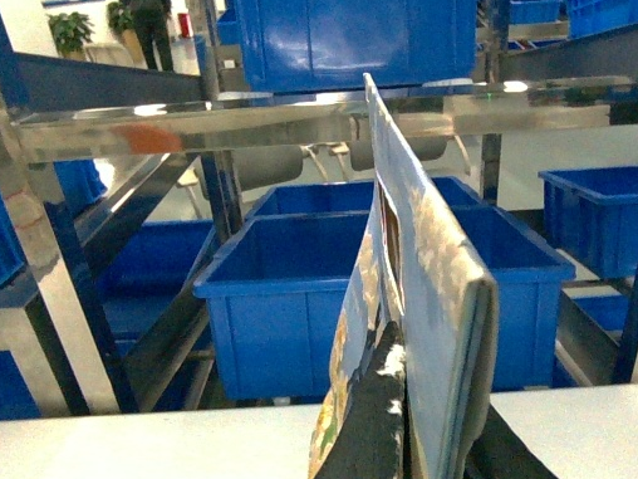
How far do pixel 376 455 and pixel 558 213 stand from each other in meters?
1.197

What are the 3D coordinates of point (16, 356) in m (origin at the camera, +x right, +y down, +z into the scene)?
(-0.343, 0.133, 0.608)

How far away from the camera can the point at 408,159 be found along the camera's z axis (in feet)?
0.322

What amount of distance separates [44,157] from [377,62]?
1.415 feet

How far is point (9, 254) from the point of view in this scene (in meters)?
0.663

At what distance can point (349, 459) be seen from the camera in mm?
66

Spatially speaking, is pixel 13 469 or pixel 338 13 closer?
pixel 13 469

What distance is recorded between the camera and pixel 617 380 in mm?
591

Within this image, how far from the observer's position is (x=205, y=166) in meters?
1.208

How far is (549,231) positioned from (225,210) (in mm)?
791

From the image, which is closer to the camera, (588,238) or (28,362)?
(28,362)

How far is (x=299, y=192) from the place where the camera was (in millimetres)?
1239

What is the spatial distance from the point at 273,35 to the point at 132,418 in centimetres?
52.6

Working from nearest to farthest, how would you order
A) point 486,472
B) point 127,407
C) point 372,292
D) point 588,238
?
point 486,472 < point 372,292 < point 127,407 < point 588,238

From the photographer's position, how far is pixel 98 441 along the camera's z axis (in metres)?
0.588

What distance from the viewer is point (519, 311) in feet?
2.028

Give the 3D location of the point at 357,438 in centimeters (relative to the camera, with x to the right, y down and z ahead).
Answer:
(0.5, 2.7, 6.9)

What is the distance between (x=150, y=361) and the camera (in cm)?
79.1

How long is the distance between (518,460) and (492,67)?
45.21 inches

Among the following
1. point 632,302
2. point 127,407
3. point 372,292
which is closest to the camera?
point 372,292

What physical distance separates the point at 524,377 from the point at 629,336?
14.3 cm

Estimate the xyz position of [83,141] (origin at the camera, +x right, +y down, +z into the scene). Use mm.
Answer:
(-214, -90, 478)

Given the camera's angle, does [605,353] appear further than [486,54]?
No
